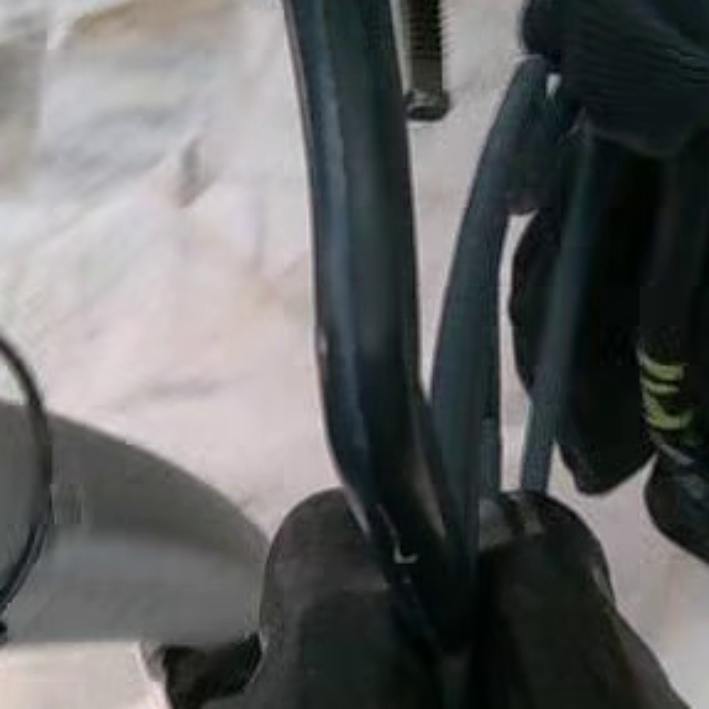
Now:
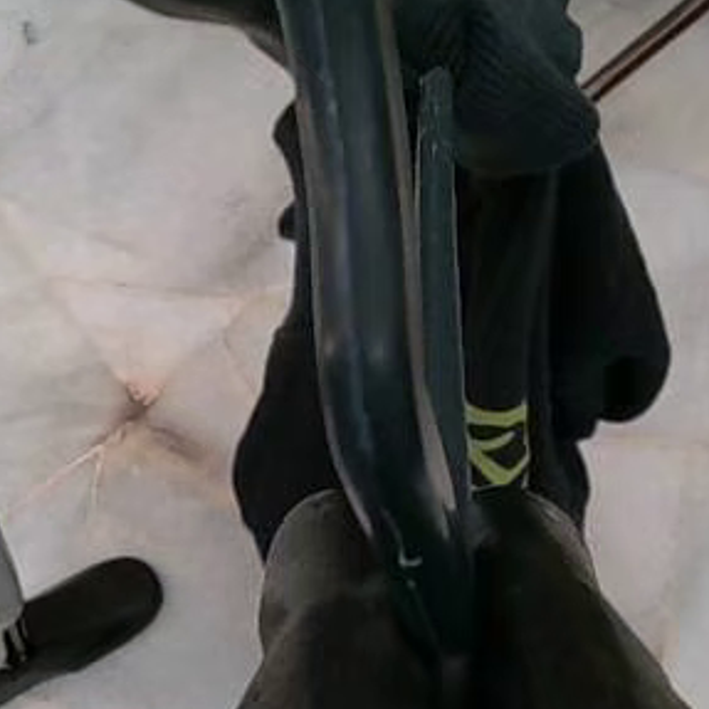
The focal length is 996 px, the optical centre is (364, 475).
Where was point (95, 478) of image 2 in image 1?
hidden
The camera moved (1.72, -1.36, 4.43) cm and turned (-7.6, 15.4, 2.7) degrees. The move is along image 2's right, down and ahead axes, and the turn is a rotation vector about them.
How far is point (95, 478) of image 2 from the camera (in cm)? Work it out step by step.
Match in image 1: hidden, so can't triangulate
Depth by eye ≈ 84.1 cm
